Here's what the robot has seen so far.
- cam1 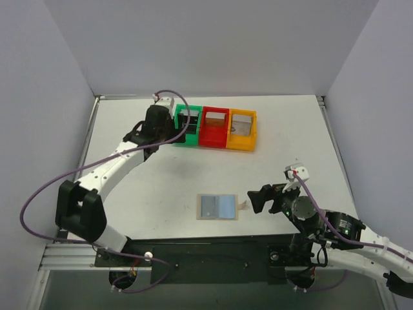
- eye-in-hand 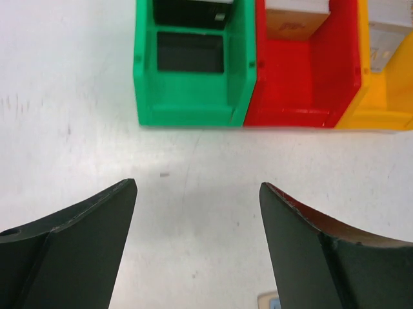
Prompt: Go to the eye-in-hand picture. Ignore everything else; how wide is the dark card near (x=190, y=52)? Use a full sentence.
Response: Measured across, the dark card near (x=190, y=52) comes to 4.9 centimeters.

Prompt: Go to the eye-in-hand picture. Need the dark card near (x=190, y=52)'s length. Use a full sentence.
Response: Measured end to end, the dark card near (x=190, y=52) is approximately 8.4 centimeters.

